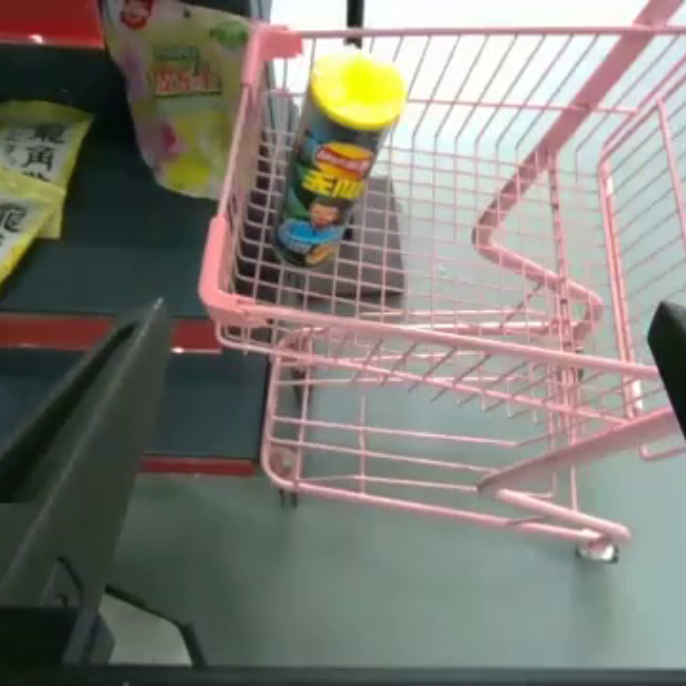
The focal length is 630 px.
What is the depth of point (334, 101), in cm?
43.0
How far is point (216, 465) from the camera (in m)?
1.044
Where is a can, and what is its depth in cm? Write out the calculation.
Position in the image: (355, 88)
Edges: (291, 148), (371, 169)
Size in the image = √((371 - 291)² + (169 - 148)²) = 83 px
True size ≈ 6.2 cm
Distance from the camera = focal length × true size / size in the image = 630 × 6.2 / 83 = 47.1 cm
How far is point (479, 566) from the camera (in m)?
1.097
